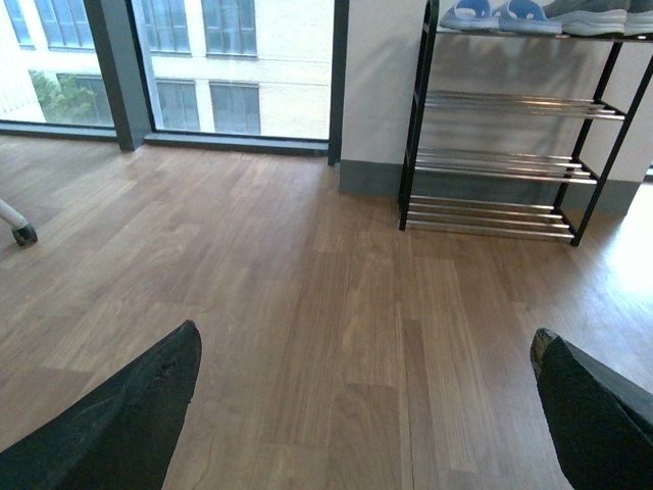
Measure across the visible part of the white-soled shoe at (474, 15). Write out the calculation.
Physical size: about 10.3 cm
Edge pixels: (444, 15), (491, 15)
Apparent size = 491 - 444 = 47 px
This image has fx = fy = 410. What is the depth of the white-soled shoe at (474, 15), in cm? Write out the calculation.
Depth = focal length * physical size / apparent size = 410 * 10.3 / 47 = 89.9 cm
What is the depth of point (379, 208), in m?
1.289
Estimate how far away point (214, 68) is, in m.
1.671
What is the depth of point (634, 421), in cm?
6.8
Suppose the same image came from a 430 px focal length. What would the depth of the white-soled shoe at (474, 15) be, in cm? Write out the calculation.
Depth = focal length * physical size / apparent size = 430 * 10.3 / 47 = 94.2 cm
